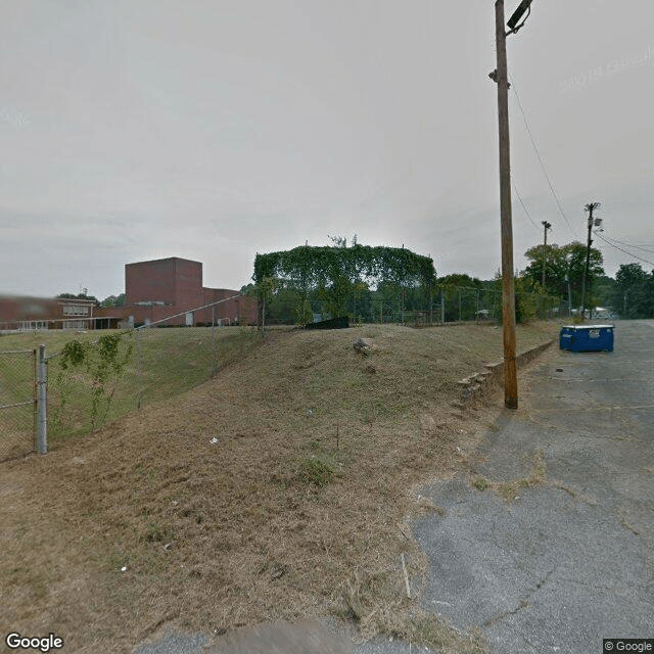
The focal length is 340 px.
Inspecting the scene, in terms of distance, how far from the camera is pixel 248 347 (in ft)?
36.8

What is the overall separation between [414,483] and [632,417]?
5.04 meters

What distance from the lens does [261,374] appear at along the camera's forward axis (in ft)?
27.7

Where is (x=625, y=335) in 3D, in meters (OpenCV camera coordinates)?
(18.74, 0.54, 21.19)

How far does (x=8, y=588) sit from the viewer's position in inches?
92.7

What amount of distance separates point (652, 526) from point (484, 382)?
14.4 ft

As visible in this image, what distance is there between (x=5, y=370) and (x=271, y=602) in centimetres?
1292

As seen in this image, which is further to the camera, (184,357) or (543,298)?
(543,298)

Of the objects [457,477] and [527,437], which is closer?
[457,477]

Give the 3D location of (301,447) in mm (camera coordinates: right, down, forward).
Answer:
(-338, 1619, 4559)

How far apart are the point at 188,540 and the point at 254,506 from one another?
0.63 meters

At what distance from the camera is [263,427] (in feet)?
17.8

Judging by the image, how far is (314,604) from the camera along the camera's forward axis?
7.30 ft

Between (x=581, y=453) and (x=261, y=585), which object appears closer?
(x=261, y=585)

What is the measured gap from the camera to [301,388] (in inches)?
283

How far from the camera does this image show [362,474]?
3906mm

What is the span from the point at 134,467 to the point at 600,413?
25.9ft

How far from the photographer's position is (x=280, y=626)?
2074 millimetres

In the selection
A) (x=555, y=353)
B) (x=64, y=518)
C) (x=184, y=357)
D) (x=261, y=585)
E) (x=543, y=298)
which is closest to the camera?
(x=261, y=585)

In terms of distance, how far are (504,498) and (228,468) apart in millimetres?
3065

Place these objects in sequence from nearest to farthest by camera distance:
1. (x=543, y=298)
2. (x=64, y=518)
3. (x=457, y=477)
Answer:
1. (x=64, y=518)
2. (x=457, y=477)
3. (x=543, y=298)

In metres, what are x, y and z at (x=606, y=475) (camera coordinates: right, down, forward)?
(3.32, 1.77, 4.02)

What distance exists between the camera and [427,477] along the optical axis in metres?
4.01
